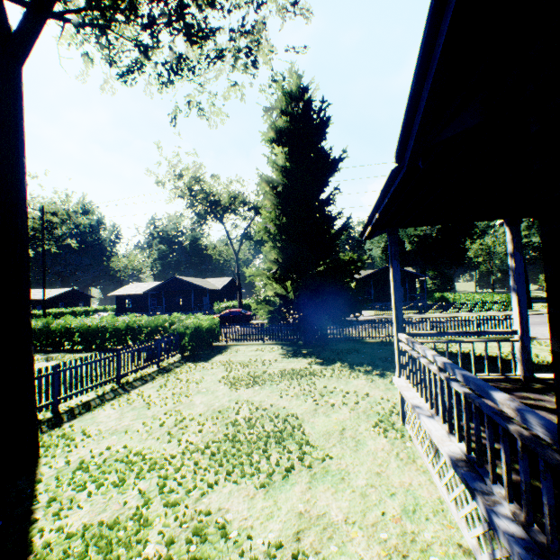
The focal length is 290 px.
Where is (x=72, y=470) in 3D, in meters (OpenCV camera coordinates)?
(-3.86, 3.54, 5.36)

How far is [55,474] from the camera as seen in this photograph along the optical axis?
5.27 m

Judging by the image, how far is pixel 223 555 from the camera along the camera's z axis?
3432mm

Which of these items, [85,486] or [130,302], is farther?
[130,302]

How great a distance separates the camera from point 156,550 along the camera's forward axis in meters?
3.52

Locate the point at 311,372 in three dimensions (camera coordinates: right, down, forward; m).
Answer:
(1.23, 3.51, 10.95)

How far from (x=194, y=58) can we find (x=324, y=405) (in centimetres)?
1533

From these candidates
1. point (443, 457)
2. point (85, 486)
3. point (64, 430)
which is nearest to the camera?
point (443, 457)

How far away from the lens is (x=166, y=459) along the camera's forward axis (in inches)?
217

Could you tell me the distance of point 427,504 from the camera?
13.3 feet

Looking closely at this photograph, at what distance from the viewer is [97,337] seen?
1912 centimetres

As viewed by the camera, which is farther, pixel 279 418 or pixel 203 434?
pixel 279 418

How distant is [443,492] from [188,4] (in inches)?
404

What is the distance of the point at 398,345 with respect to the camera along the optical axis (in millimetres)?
6523

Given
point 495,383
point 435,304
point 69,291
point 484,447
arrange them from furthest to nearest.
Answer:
1. point 69,291
2. point 435,304
3. point 495,383
4. point 484,447

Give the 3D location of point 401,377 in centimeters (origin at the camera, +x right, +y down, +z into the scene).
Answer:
(272, 219, 643)

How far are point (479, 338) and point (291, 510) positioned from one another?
16594 mm

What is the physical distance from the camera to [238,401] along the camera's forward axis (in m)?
8.41

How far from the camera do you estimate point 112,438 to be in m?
6.52

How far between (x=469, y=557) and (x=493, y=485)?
1225mm

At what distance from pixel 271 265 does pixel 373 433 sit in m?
11.6

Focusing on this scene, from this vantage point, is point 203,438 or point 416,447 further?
point 203,438

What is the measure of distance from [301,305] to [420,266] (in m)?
49.5
